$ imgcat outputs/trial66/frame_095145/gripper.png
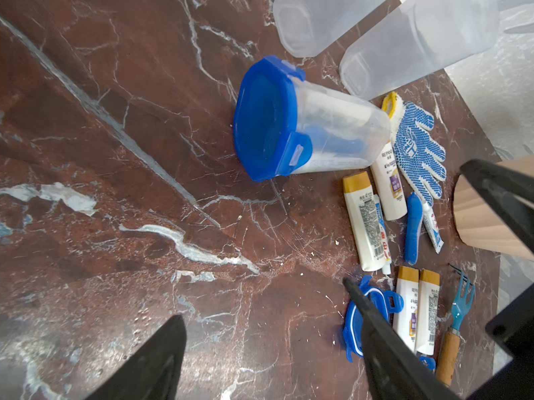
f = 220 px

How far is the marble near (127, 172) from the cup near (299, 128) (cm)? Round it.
13
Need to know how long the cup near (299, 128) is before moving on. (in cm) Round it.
15
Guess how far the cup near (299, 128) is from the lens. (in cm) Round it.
16
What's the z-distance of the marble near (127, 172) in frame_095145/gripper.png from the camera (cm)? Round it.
17
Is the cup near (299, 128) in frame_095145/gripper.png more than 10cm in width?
no
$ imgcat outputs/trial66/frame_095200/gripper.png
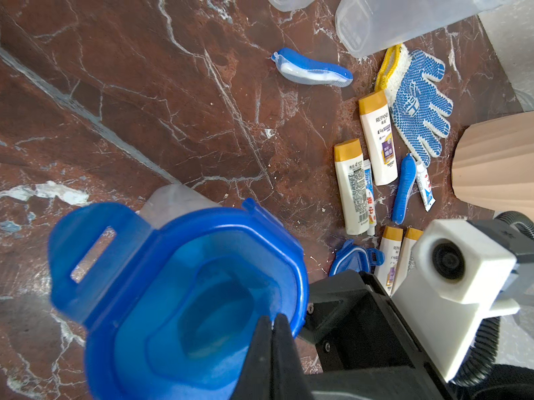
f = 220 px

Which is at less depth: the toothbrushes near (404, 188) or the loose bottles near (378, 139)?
loose bottles
